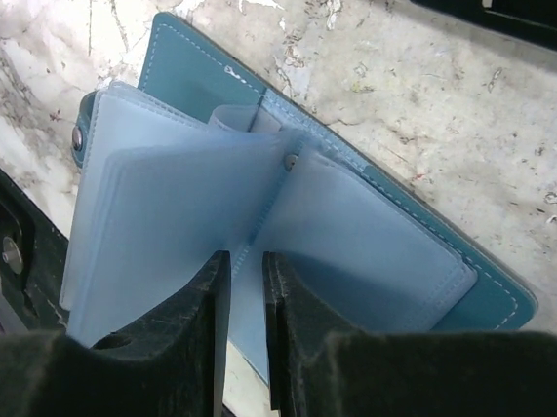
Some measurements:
The z-distance from the camera to the spot at (x=437, y=130) is 5 inches.
The distance from the camera to the spot at (x=207, y=250) comes out to 6 inches.
Judging by eye, the spot at (x=228, y=251) is 6 inches from the camera.
Depth-wise, the spot at (x=77, y=33) exceeds the spot at (x=126, y=340) by 5 inches.
The distance from the camera to the spot at (x=288, y=220) is 6 inches.
The spot at (x=204, y=246) appears at a camera distance of 6 inches.
A string stretched from the spot at (x=126, y=340) to the spot at (x=77, y=33) would measure 7 inches.
